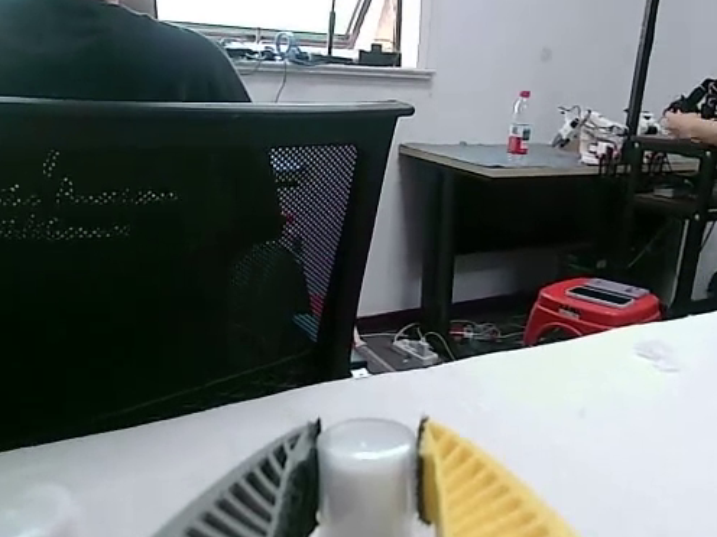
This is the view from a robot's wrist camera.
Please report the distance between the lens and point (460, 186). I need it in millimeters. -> 2313mm
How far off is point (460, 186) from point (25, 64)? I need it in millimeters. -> 1777mm
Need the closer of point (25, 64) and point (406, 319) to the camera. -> point (25, 64)
